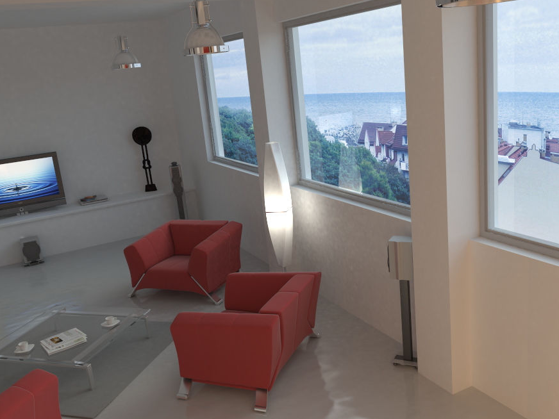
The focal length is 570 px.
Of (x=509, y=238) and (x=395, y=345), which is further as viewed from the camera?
(x=395, y=345)

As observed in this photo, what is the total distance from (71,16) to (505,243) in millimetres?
6722

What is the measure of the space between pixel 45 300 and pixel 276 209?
3.32m

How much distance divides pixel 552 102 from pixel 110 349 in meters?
4.48

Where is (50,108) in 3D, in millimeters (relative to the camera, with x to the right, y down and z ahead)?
(-3705, -1633, 9246)

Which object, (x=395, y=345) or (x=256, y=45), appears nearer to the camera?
(x=395, y=345)

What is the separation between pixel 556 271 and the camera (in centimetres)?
348

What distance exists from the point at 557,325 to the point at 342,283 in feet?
8.54

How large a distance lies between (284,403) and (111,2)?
4.04 m

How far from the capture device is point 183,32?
28.9 feet

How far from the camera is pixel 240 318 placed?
4.39 meters

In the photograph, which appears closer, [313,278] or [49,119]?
[313,278]

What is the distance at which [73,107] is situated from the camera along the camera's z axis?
9.39 metres

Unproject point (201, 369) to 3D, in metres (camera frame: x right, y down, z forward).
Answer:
(-0.63, 1.30, 4.63)

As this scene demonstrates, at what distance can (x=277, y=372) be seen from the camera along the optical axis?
4.55 meters

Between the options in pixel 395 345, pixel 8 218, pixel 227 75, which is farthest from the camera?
pixel 8 218

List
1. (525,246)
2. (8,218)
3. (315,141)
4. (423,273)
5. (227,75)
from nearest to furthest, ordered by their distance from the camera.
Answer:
1. (525,246)
2. (423,273)
3. (315,141)
4. (227,75)
5. (8,218)

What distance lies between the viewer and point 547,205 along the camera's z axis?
3603 mm

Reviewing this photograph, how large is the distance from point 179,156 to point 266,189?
185 inches

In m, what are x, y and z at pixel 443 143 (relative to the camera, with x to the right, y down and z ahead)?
(1.12, -0.45, 3.86)

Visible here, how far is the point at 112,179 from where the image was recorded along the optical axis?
9.88m

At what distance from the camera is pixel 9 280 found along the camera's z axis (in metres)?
8.08

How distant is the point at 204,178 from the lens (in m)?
9.36
